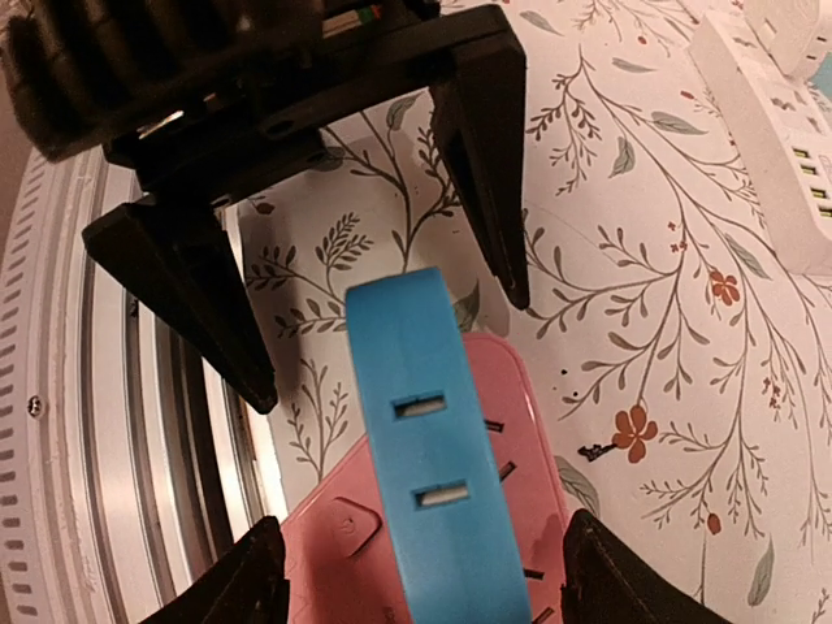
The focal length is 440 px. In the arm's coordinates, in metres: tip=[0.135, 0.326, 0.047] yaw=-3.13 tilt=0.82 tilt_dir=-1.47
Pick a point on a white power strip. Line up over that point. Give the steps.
White power strip: at (778, 126)
Going straight down, the gripper lands at: (423, 538)
Gap right in the image ≈ 0.165 m
Gap up in the image ≈ 0.143 m
Image right, in the arm's axes = (cos(yaw), sin(yaw)) = (cos(-3.13), sin(-3.13)) = (-1.000, -0.012)
Image up, in the arm's axes = (-sin(yaw), cos(yaw)) = (0.012, -1.000)
Move = gap right * image right + gap up * image up = 0.165 * (-1.000, -0.012) + 0.143 * (0.012, -1.000) = (-0.163, -0.145) m
Target = tip + move = (0.135, 0.326) + (-0.163, -0.145) = (-0.028, 0.181) m
Distance to move = sqrt((-0.163)^2 + (-0.145)^2) = 0.218 m
Lined up before moving (within 0.02 m)? 0.218 >= 0.02, so no
